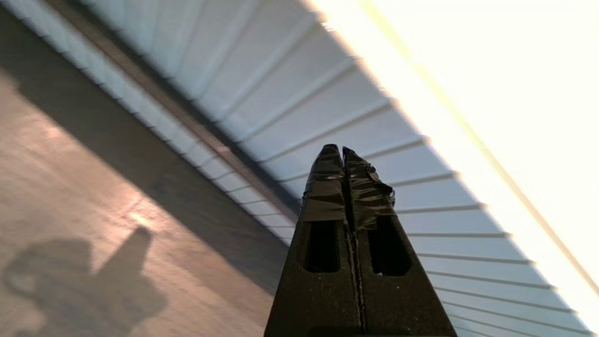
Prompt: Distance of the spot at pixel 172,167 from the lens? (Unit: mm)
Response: 493

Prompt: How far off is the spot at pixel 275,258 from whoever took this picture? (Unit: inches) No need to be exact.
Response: 21

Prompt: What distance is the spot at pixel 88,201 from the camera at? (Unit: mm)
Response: 445

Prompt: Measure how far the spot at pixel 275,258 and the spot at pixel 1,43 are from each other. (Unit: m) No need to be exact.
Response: 0.43

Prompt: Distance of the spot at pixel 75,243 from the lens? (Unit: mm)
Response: 432

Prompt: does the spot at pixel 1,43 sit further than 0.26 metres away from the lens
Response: Yep.

